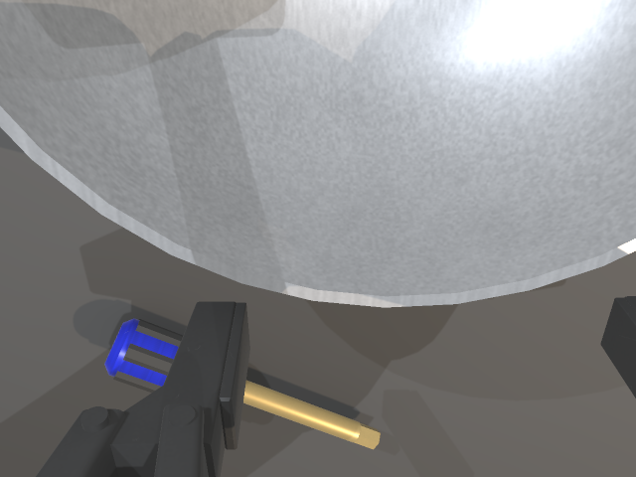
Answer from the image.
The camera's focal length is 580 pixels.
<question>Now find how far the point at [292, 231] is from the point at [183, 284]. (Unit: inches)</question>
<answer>They're about 3.6 inches apart.</answer>
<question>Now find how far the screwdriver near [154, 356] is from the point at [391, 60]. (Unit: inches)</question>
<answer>They're about 5.1 inches apart.</answer>
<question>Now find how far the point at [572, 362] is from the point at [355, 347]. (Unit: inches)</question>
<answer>They're about 3.6 inches apart.</answer>
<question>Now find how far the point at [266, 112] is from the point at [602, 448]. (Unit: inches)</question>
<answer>They're about 8.8 inches apart.</answer>
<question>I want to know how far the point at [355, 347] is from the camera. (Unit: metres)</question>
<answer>Somewhere near 0.233 metres.</answer>
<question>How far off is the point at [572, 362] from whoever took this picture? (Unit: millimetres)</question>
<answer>Its depth is about 240 millimetres.</answer>
